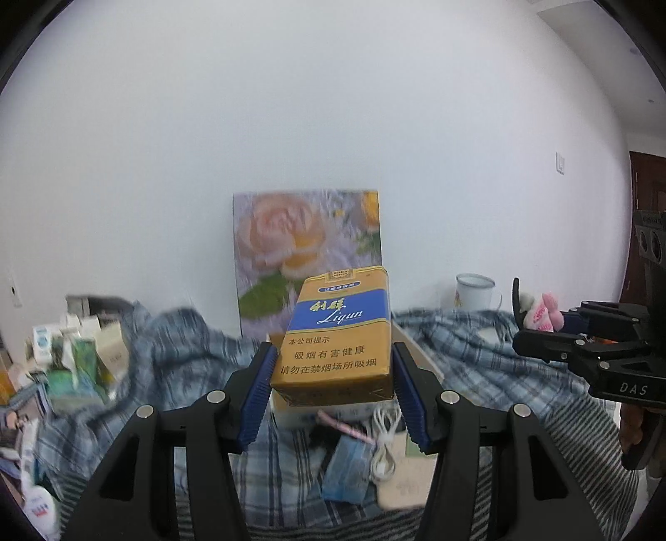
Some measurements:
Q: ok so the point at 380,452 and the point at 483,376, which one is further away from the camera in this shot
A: The point at 483,376
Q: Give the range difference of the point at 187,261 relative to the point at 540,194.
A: -8.8 in
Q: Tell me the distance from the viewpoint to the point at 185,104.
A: 15.1 in
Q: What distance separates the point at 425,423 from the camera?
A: 2.6 in
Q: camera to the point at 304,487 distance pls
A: 7.8 in
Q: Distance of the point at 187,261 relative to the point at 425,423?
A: 21.4 in
